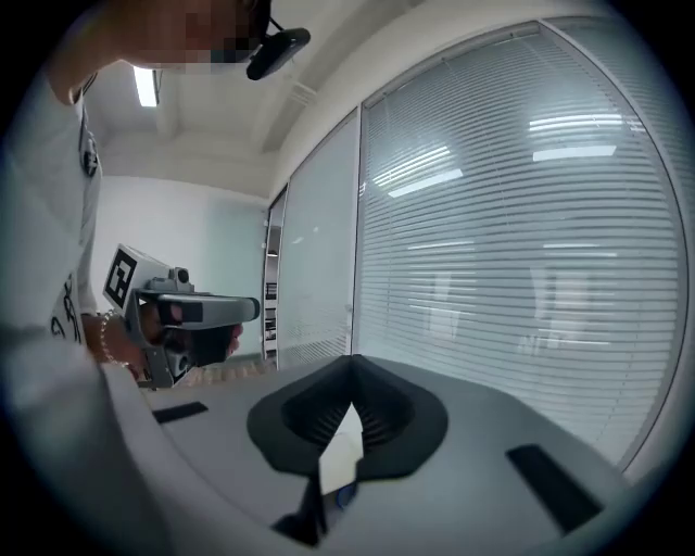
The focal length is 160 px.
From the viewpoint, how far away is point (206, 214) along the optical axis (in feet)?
5.266

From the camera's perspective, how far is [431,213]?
1.554ft

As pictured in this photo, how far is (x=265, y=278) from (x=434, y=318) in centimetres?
218.2

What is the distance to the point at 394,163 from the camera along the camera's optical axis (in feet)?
1.928

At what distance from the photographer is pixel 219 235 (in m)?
1.730

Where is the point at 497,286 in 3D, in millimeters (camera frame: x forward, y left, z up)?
(323, -371, -27)

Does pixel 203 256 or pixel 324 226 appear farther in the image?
pixel 203 256

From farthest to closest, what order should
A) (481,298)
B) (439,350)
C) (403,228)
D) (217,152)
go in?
(217,152), (403,228), (439,350), (481,298)

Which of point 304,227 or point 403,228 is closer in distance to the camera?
point 403,228

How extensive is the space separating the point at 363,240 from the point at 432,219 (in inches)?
12.02

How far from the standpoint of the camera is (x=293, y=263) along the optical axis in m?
1.230

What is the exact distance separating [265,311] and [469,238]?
7.827 feet

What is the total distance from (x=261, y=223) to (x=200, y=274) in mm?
1031

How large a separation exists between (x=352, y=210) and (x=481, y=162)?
1.780 feet

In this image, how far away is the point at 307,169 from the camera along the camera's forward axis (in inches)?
46.74

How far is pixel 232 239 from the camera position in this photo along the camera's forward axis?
1.837 m

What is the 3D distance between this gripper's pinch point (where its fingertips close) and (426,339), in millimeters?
461

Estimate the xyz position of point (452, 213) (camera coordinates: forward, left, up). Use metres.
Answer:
(0.423, -0.309, 0.184)

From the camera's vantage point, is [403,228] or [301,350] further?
[301,350]

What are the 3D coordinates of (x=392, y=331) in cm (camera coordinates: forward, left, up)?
(56.4, -16.0, -20.4)

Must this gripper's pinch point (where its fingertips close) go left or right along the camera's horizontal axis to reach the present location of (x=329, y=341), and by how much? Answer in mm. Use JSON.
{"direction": "left", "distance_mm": 91}

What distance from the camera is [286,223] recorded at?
4.724 feet

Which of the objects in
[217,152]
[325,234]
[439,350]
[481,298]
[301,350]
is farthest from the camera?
[217,152]

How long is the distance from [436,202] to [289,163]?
1.749 metres

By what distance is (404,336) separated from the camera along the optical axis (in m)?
0.526

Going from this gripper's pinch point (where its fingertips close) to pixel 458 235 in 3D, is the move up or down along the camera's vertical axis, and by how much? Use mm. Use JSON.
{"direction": "up", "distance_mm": 168}

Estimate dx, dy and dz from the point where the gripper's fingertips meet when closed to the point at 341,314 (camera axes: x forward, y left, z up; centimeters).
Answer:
(65.2, 2.4, -13.0)
